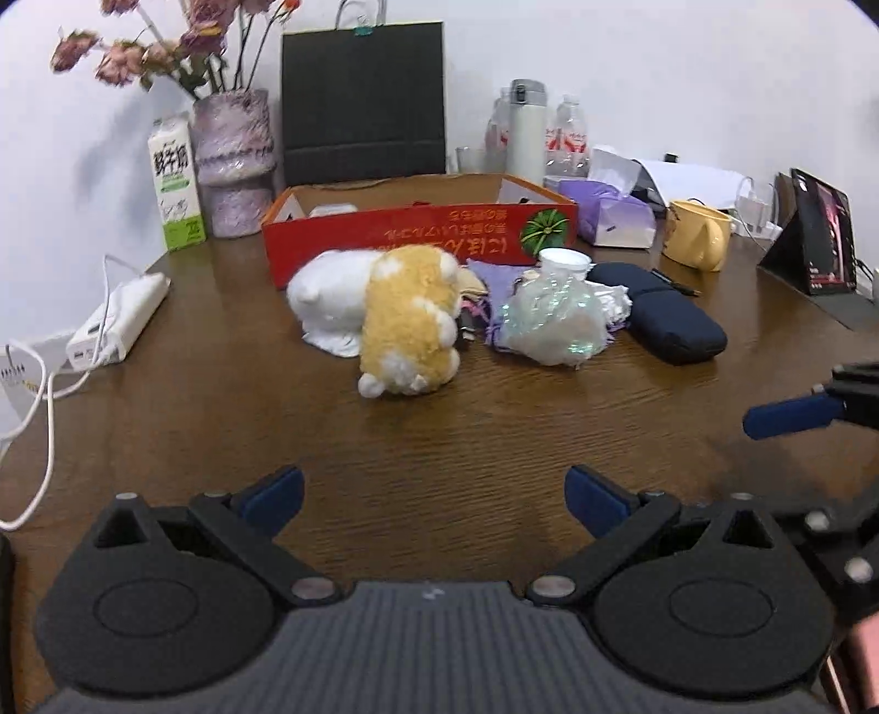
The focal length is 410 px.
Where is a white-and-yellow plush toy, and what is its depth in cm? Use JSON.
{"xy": [413, 298], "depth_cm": 22.8}
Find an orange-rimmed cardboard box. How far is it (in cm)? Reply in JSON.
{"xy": [483, 216], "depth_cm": 38.5}
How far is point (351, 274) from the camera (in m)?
0.25
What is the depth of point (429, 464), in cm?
20.3
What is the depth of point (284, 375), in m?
0.27
